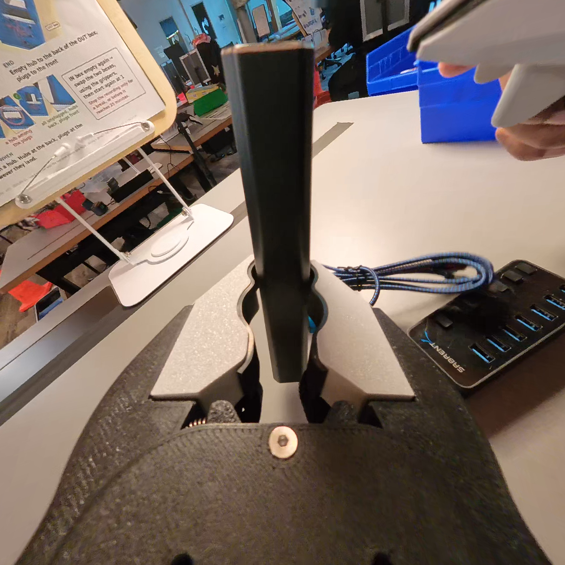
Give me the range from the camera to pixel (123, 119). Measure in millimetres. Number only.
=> 354
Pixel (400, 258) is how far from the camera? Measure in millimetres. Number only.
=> 245
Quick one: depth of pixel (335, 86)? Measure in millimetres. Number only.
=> 2012
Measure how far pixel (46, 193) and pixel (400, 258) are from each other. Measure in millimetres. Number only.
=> 465
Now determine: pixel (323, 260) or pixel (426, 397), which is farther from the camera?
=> pixel (323, 260)
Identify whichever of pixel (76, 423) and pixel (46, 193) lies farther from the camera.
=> pixel (46, 193)
